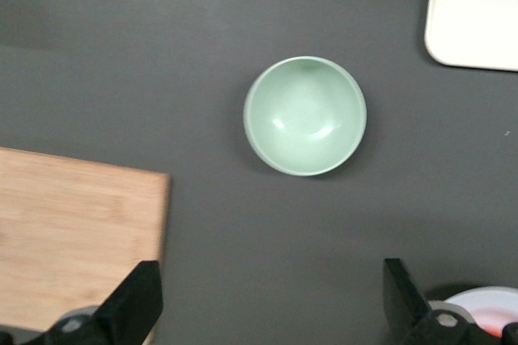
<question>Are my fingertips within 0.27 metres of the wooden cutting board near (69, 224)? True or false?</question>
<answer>False</answer>
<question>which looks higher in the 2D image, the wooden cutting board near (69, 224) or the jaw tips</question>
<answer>The wooden cutting board near (69, 224)</answer>
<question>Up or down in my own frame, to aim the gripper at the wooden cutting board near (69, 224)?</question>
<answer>Down</answer>
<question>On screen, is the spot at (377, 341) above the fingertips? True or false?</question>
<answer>False</answer>
